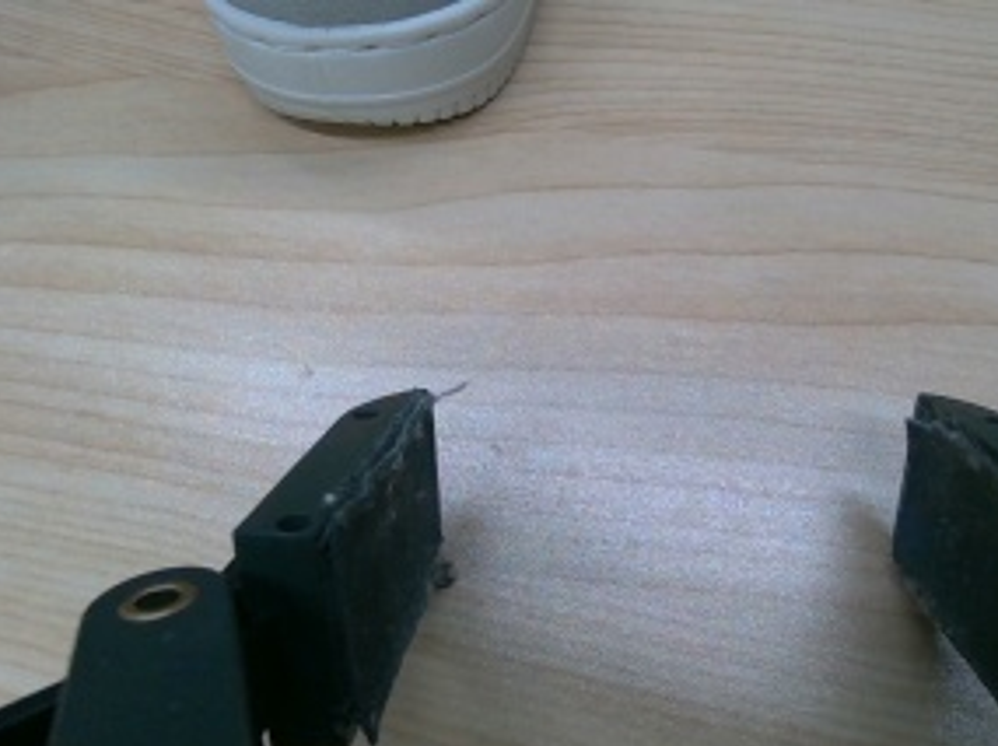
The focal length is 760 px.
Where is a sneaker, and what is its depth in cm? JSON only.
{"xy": [379, 61], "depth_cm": 12.8}
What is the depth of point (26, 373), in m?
0.119
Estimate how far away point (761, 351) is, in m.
0.122
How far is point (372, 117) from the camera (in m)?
0.138
